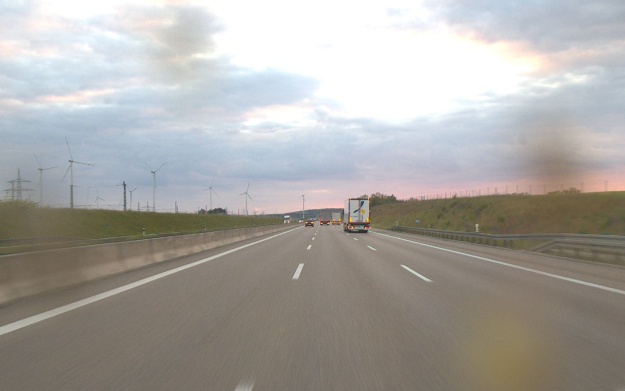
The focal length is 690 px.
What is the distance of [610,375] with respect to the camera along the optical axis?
22.3 ft

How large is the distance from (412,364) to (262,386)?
1.83 metres

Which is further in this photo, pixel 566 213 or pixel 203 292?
pixel 566 213

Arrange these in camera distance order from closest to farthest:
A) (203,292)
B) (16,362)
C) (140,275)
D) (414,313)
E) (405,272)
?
1. (16,362)
2. (414,313)
3. (203,292)
4. (140,275)
5. (405,272)

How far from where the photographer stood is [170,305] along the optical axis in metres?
12.4

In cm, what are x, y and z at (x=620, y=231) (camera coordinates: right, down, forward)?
(1439, 158, 3211)

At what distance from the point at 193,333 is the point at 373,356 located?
109 inches

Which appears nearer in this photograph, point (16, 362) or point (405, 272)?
point (16, 362)

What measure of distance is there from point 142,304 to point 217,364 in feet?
18.1

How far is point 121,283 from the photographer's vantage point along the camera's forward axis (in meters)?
16.5

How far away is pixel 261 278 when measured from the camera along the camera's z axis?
59.2ft

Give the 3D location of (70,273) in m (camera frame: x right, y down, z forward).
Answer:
(-5.34, 1.64, 15.41)

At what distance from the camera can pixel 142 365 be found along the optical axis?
287 inches

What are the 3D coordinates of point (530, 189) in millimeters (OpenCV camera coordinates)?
(21920, -580, 69320)

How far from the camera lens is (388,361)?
7434mm

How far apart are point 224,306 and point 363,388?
20.7 ft

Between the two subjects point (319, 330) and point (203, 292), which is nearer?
point (319, 330)

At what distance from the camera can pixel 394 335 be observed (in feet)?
30.0

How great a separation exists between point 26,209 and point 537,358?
72751mm

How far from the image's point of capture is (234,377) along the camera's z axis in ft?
22.1

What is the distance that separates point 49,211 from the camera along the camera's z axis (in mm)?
78925

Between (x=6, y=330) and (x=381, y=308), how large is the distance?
19.4 ft

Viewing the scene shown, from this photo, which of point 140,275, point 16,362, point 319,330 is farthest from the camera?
point 140,275
